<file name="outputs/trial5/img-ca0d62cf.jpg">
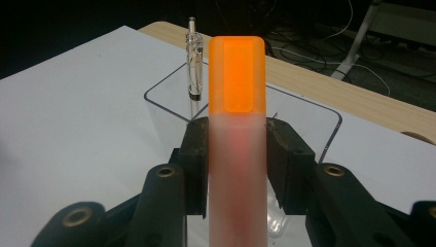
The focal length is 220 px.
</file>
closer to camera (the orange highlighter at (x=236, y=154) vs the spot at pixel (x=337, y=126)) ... orange highlighter at (x=236, y=154)
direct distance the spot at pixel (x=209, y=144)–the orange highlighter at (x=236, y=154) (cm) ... 1.3
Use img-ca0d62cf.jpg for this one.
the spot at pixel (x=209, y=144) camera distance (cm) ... 9.0
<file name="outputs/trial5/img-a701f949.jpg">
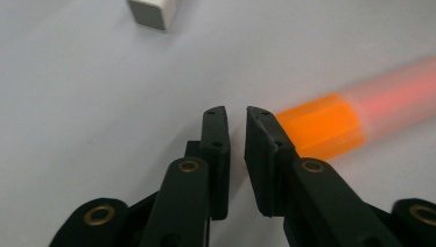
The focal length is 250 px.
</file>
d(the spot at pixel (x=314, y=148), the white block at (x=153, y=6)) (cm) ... 10.0
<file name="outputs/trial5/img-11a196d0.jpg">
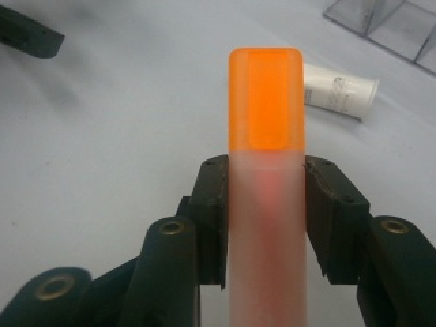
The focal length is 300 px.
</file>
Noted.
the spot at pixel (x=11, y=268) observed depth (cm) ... 17.8
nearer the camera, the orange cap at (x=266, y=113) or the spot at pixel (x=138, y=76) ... orange cap at (x=266, y=113)
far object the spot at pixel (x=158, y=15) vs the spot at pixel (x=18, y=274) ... spot at pixel (x=158, y=15)
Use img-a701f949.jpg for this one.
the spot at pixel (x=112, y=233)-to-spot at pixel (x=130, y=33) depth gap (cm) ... 8.4
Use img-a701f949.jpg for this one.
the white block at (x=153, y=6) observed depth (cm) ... 12.3
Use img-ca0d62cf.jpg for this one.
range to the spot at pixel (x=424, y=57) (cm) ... 158.3
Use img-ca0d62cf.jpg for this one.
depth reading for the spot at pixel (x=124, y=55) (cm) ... 39.9
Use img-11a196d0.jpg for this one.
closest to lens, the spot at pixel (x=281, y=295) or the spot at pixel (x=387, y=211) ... spot at pixel (x=281, y=295)
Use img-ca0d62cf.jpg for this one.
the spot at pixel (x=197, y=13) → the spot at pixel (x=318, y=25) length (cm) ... 102.9
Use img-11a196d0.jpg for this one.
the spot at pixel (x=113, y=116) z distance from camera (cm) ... 21.9
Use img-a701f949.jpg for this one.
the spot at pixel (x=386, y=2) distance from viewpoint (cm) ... 15.5
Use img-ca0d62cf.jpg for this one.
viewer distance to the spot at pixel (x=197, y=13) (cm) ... 155.0
